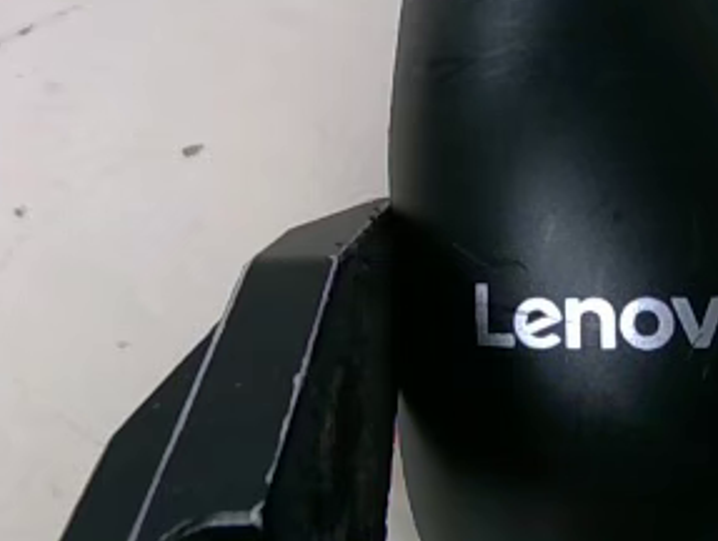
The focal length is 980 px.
Question: How far does the camera sit from the spot at (43, 26) in centimeters? Round it.
Answer: 14 centimeters

Question: hey which is further back, the spot at (76, 36) or the spot at (534, 311)
Answer: The spot at (76, 36)

Question: What's the as-the-crow-flies distance from the spot at (43, 26) to the spot at (258, 103) in centimeters? Round it.
Answer: 4 centimeters

